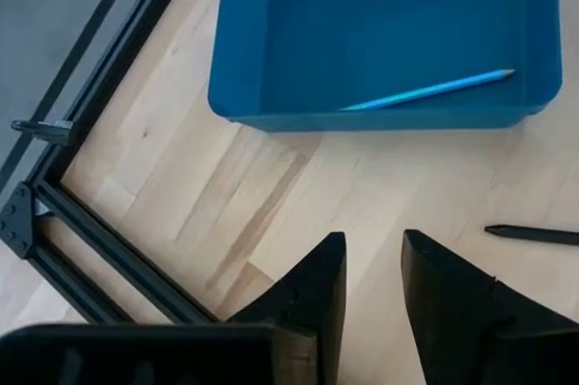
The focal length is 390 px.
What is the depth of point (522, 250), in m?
0.29
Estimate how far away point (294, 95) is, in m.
0.37
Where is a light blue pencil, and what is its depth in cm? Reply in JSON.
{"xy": [492, 77], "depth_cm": 31.5}
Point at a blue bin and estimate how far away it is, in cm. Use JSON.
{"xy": [341, 36], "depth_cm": 36.3}
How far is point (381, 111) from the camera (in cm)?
28.0
